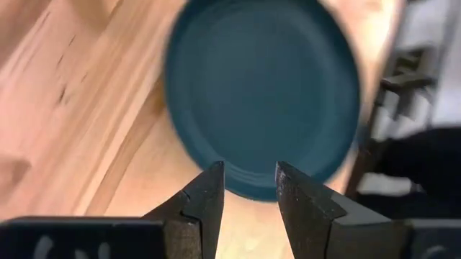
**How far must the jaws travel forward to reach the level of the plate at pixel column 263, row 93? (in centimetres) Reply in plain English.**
Estimated 15.7 centimetres.

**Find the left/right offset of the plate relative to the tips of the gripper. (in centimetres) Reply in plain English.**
Maybe 2.3 centimetres right.

